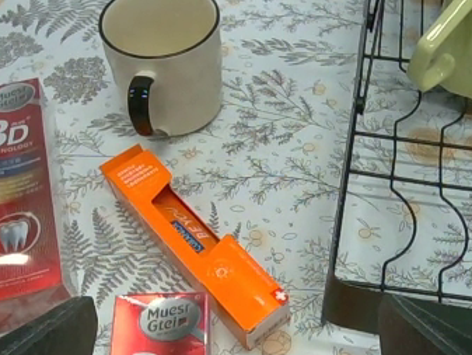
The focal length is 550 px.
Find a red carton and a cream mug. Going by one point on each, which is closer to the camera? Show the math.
Red carton: pixel (23, 278), depth ≈ 33.9 cm
Cream mug: pixel (160, 28), depth ≈ 43.1 cm
Compare the depths: 33.9 < 43.1
Closer to the camera: red carton
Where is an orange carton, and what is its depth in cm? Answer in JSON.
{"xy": [250, 302], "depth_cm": 33.1}
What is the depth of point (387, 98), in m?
0.46
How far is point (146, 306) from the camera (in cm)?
32.7
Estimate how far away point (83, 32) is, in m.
0.53
